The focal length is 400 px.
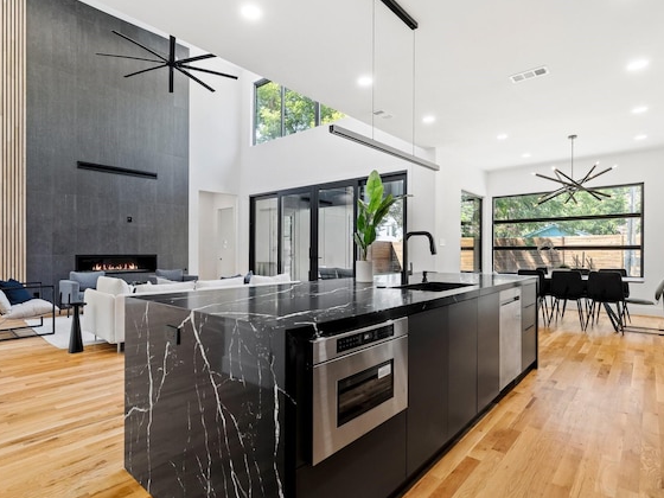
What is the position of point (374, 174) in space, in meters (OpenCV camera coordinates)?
(0.28, -0.50, 2.69)

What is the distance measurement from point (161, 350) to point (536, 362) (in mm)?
3359

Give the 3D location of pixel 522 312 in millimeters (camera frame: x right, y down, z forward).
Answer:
(1555, 519, 3265)

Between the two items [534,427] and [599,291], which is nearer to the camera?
[534,427]

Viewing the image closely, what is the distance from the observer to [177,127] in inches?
335

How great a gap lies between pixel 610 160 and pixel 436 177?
10.6 feet

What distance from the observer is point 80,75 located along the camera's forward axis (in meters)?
7.15

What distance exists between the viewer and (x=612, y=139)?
591cm

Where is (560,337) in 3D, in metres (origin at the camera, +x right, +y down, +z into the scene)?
(2.91, 1.13, 5.11)

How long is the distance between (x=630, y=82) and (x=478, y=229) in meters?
4.37

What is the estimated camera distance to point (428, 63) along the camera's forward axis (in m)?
3.62

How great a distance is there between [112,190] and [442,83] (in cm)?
645

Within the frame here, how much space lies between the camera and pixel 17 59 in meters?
6.47

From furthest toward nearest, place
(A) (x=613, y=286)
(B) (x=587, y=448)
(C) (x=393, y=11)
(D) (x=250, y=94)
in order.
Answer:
(D) (x=250, y=94), (A) (x=613, y=286), (C) (x=393, y=11), (B) (x=587, y=448)

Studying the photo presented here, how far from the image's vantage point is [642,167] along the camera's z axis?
21.6 ft

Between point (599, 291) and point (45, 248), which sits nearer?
point (599, 291)

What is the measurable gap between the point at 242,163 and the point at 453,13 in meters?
7.42

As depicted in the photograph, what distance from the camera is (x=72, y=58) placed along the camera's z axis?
7.08 m

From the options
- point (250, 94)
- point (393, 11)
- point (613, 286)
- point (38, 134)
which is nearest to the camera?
point (393, 11)

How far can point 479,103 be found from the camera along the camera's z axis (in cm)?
455

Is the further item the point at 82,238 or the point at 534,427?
the point at 82,238

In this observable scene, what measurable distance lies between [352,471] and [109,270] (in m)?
7.35

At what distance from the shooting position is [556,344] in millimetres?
4727
